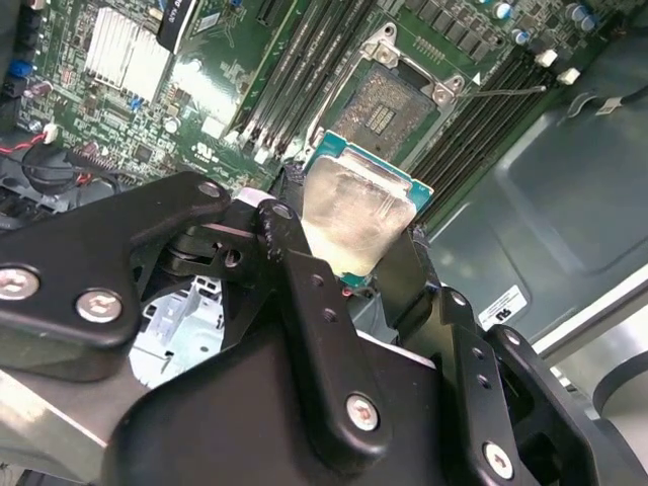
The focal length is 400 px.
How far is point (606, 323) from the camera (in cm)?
17.4
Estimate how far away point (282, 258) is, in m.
0.09
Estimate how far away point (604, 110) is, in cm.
22.8
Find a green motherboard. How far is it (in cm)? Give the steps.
Position in the image: (264, 75)
Edges: (47, 94), (552, 94)
Apparent size = 552 - 47 = 505 px
Physical size: about 33.8 cm
Depth = focal length * physical size / apparent size = 400 * 33.8 / 505 = 26.8 cm
